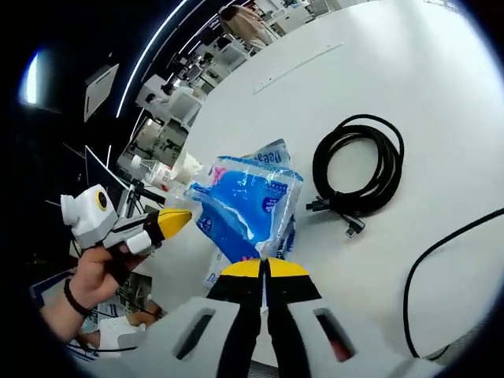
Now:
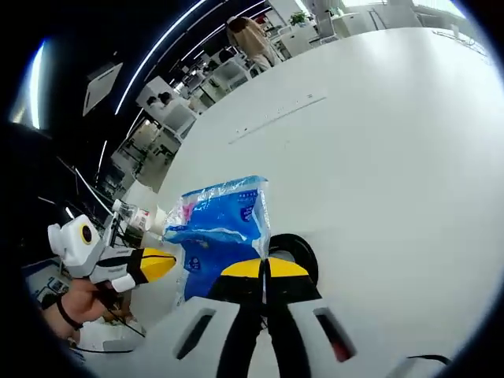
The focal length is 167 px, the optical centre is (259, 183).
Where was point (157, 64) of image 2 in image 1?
[153, 62]
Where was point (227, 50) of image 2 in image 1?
[224, 36]
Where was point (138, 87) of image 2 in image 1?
[136, 88]
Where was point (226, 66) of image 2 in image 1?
[225, 52]
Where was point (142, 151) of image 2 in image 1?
[148, 151]
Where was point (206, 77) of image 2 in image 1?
[204, 69]
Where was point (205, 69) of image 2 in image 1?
[201, 62]
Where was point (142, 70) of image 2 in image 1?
[138, 70]
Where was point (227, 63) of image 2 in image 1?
[225, 49]
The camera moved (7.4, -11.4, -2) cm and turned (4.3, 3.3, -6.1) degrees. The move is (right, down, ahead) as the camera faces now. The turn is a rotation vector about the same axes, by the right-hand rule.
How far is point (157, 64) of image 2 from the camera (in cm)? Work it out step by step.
Match in image 1: (153, 62)
Lens distortion: too large to triangulate
Estimated depth ≈ 293.4 cm
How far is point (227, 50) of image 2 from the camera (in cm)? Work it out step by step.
Match in image 1: (224, 36)
Lens distortion: too large to triangulate
Estimated depth ≈ 214.8 cm
